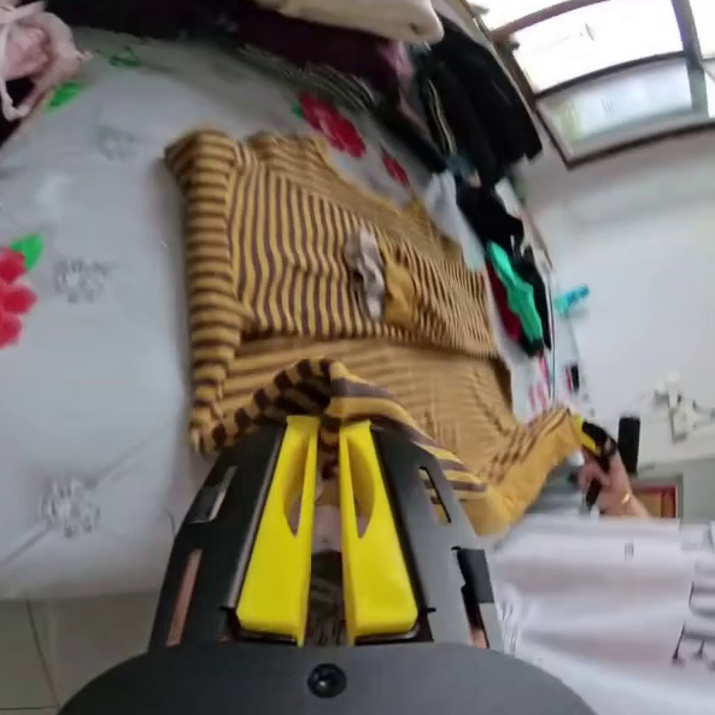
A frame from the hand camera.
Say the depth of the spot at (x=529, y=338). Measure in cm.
about 90.2 cm
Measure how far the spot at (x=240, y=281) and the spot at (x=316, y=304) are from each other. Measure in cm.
about 8.5 cm
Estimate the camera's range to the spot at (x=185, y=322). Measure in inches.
about 9.1 in
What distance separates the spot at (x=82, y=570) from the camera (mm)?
about 126 mm
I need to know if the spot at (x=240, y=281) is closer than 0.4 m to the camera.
yes
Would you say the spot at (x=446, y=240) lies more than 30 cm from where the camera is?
yes
